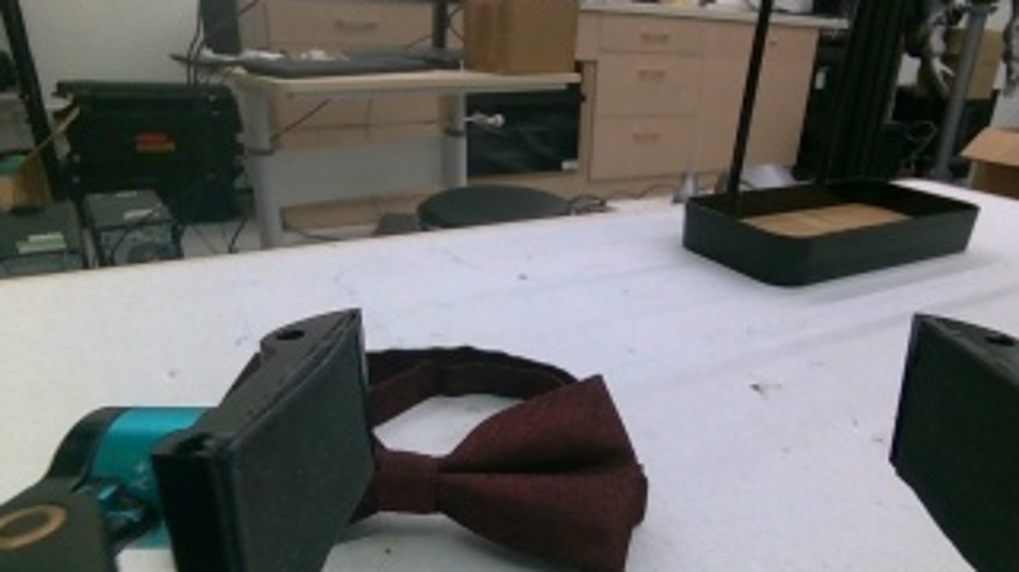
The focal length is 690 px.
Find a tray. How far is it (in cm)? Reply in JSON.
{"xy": [734, 230], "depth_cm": 40.5}
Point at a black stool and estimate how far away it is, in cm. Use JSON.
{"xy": [468, 204], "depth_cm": 136.6}
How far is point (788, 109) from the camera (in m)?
3.385
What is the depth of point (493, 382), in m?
0.262
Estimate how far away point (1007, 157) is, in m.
1.963
